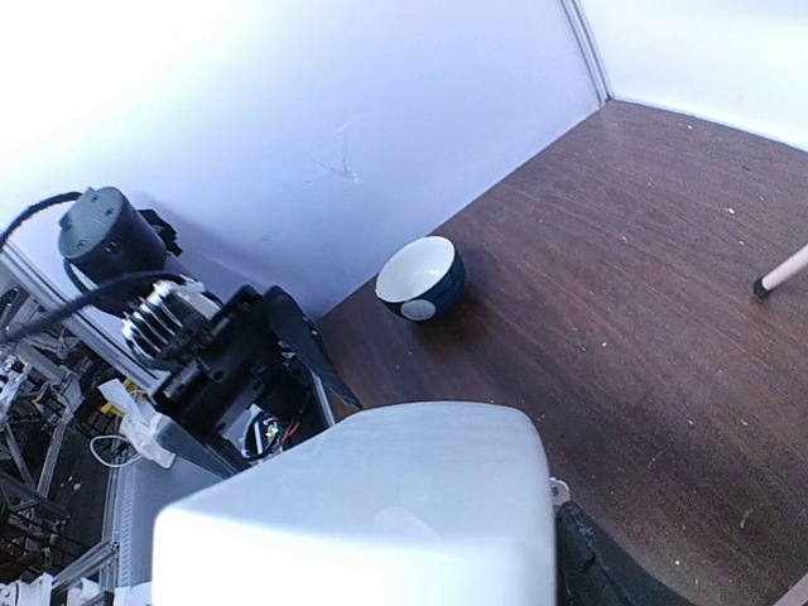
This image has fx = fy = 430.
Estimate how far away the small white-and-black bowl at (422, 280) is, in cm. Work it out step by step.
Physical size ≈ 10.6 cm
Edge pixels: (392, 310), (455, 247)
Size in pixels = √((455 − 392)² + (310 − 247)²) = 89 px
Distance from the camera = focal length × physical size ÷ size in pixels = 430 × 10.6 ÷ 89 = 51.2 cm
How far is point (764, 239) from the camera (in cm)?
35.2
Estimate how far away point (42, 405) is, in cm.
251.5
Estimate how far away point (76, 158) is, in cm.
46.7
